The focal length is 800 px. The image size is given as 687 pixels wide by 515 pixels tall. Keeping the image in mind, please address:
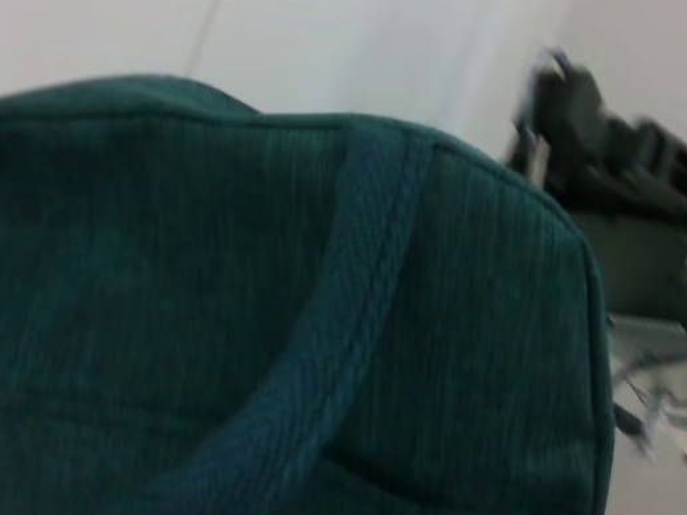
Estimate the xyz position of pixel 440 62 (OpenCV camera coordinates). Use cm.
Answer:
(11.5, -23.3, 98.2)

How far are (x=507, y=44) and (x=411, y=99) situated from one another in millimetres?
285

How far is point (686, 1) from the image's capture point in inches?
52.86

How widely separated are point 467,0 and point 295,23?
365 mm

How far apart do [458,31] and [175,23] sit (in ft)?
1.690

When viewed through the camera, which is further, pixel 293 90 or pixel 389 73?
pixel 389 73

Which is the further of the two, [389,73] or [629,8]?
[629,8]

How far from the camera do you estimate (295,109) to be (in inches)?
29.02

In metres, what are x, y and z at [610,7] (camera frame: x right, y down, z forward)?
(0.440, -0.413, 1.370)

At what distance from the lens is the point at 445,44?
0.971m

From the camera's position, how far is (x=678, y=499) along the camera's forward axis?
129.7cm

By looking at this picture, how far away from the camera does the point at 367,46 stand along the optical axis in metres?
0.808

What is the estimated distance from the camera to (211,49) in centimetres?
59.9

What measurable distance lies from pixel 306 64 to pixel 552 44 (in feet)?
2.489

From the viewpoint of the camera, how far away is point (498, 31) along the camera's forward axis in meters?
1.108

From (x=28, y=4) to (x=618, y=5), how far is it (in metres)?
1.144

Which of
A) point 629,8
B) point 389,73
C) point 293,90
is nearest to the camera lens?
point 293,90

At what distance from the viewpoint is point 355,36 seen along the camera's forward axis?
0.778m

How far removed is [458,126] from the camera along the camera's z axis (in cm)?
112.5

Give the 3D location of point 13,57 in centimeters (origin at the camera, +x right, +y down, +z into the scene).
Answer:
(-18.4, -11.2, 45.4)

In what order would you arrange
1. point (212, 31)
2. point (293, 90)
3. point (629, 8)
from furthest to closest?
point (629, 8), point (293, 90), point (212, 31)

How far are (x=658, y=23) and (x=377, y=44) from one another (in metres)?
0.732
